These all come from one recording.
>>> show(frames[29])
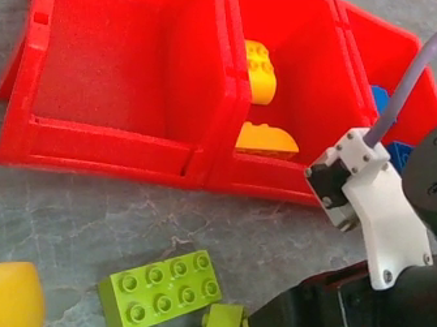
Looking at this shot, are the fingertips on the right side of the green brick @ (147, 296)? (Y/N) Y
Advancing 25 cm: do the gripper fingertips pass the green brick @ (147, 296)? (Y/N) Y
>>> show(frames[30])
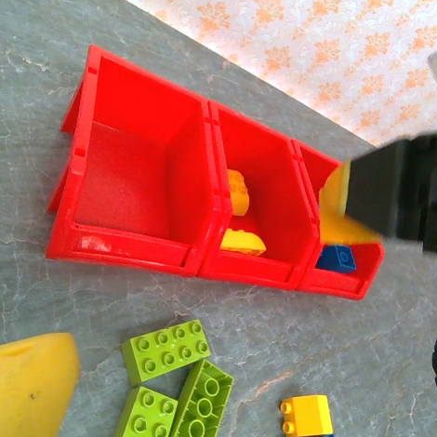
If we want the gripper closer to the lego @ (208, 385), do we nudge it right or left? left
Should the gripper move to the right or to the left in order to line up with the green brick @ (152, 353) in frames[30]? left
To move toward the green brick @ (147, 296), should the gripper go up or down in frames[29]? down
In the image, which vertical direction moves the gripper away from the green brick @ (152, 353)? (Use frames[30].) up
